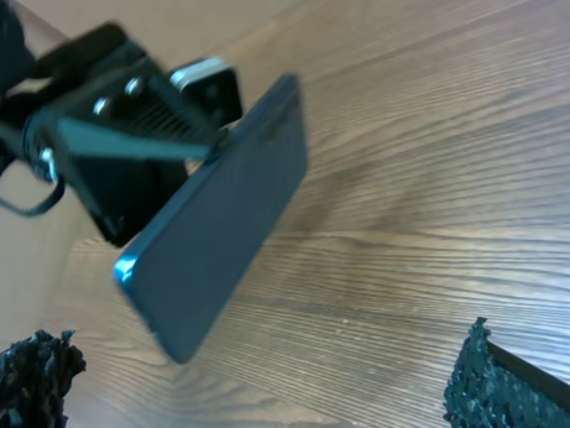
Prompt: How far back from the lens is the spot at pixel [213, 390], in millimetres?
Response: 432 mm, roughly.

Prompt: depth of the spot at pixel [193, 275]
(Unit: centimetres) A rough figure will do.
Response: Close to 18 cm.

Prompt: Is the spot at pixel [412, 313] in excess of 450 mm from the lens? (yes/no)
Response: No

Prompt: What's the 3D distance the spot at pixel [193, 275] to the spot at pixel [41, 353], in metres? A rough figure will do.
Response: Just about 0.10 m.

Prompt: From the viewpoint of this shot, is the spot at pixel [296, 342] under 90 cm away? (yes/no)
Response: Yes

